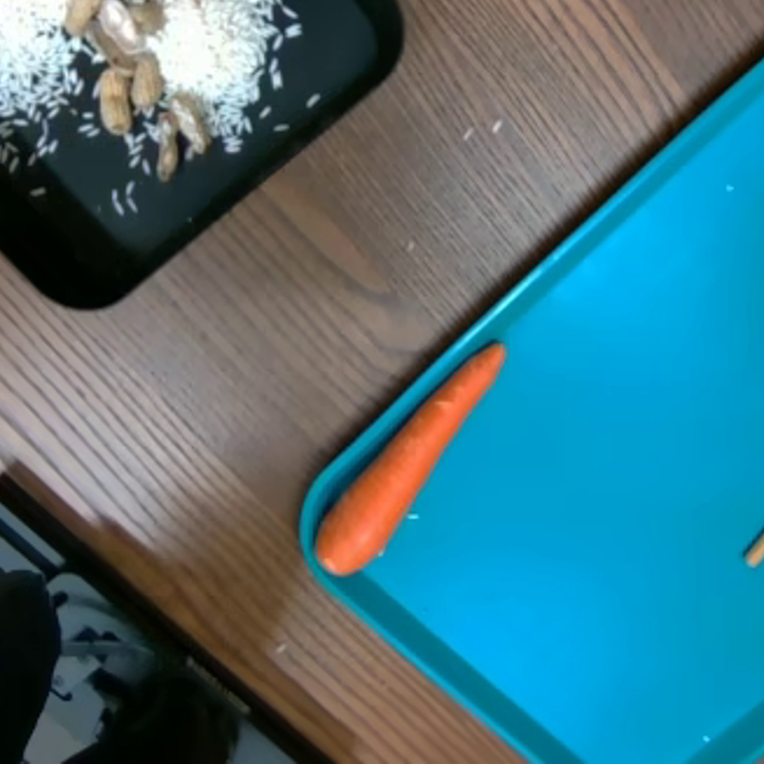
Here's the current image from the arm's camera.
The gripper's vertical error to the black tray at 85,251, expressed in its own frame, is 4.0 centimetres down.
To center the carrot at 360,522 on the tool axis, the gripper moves 2.7 centimetres left and 16.1 centimetres down.
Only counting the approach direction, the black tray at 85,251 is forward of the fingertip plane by 25.5 centimetres.
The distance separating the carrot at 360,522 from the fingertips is 27.0 centimetres.
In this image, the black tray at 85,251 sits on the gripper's left.
